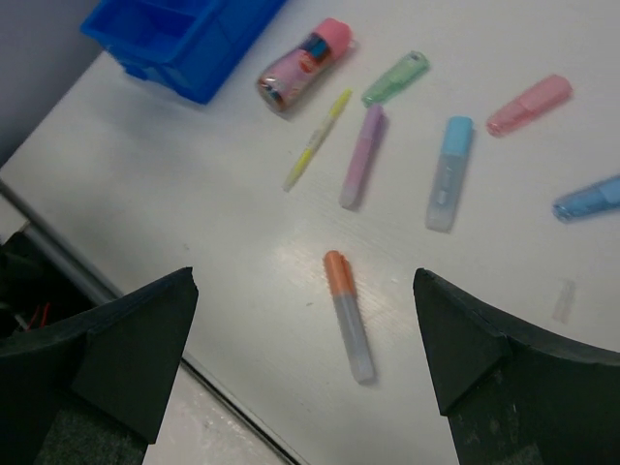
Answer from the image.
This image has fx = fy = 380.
> How far away does the thin yellow pen at (317, 139) sit from the point where this was shot, in centimetres? Reply in plain English.
Approximately 42.5 cm.
> Tell me the distance from the camera to the darker blue marker at (591, 199). I need it in centimetres. Reply in plain English.
I'd estimate 31.5 cm.
> How far back from the lens is the pink marker at (528, 106), in centimetres? Reply in plain English.
36.3 cm from the camera.
> So is the orange marker at (348, 314) further from the camera than 65 cm, would you say? Write 1 for yes and 0 for no.
0
> The green marker at (396, 78) is how far from the camera, in centimetres? Reply in plain English.
It's about 41.9 cm away.
> Guess how far the purple marker at (360, 158) is from the lens. I need it in centimetres. Reply in plain English.
That's 38.8 cm.
> depth check: the brown-pink tube at (302, 66) vs the light blue marker at (446, 174), which is farther
Reply in plain English.
The farther one is the brown-pink tube.
> What depth does the camera see the spot at (67, 421) at, in centimetres? Reply in plain English.
Approximately 7.5 cm.
